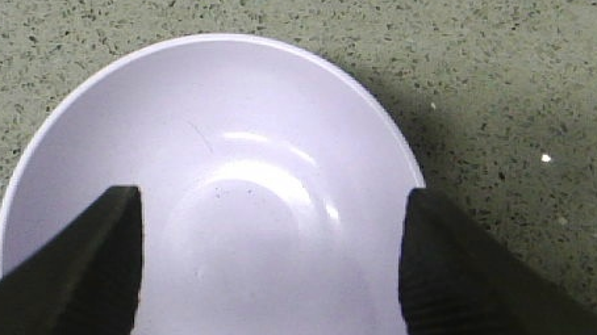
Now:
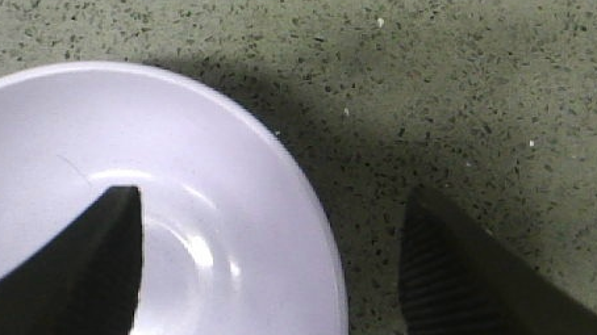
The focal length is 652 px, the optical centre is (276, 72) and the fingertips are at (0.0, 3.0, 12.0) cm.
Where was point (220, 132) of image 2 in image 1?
[329, 98]
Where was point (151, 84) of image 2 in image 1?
[275, 55]
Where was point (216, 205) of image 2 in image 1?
[319, 168]
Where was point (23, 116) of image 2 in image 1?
[166, 80]
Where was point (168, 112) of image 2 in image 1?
[286, 82]
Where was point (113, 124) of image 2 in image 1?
[236, 93]
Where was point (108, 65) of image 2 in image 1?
[240, 36]
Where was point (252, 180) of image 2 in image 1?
[356, 146]
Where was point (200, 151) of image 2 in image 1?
[309, 119]
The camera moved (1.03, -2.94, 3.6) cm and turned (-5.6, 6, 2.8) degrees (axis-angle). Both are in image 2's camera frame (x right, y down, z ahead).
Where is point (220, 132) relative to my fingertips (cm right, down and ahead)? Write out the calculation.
Same point in image 1: (329, 98)
Lens distortion: small
Corrected for the turn = (329, 98) rotated by (5.6, -6, -2.8) degrees = (260, 33)
Parallax in y = 33 − 132 = -99 px
Pixels from centre = 33 − 72 = -39 px
Depth = (focal length × move down − pixels from centre × move ahead) ÷ parallax = (652 × (-2.94) − (-39) × 3.6) ÷ (-99) = (-1916.88 − (-140.4)) ÷ (-99) = -1776.48 ÷ (-99) = 17.9 cm
Right of the camera = (x − centre x) × depth ÷ focal length = (220 − 276) × 17.9 ÷ 652 = -1.5 cm
Down from the camera = (y − centre y) × depth ÷ focal length = (132 − 72) × 17.9 ÷ 652 = 1.6 cm
Offset = (right, down, depth) − fingertips = (-1.5, 1.6, 17.9) − (0.0, 3.0, 12.0) = (-1.5, -1.4, 5.9) cm
Would closing now pinch that exact spot? no
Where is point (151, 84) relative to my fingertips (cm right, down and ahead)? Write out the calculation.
Same point in image 1: (275, 55)
Lens distortion: small
Corrected for the turn = (275, 55) rotated by (5.6, -6, -2.8) degrees = (204, -8)
Parallax in y = -8 − 84 = -92 px
Pixels from centre = -8 − 72 = -80 px
Depth = (focal length × move down − pixels from centre × move ahead) ÷ parallax = (652 × (-2.94) − (-80) × 3.6) ÷ (-92) = (-1916.88 − (-288)) ÷ (-92) = -1628.88 ÷ (-92) = 17.7 cm
Right of the camera = (x − centre x) × depth ÷ focal length = (151 − 276) × 17.7 ÷ 652 = -3.4 cm
Down from the camera = (y − centre y) × depth ÷ focal length = (84 − 72) × 17.7 ÷ 652 = 0.3 cm
Offset = (right, down, depth) − fingertips = (-3.4, 0.3, 17.7) − (0.0, 3.0, 12.0) = (-3.4, -2.7, 5.7) cm
Would closing now pinch that exact spot? no
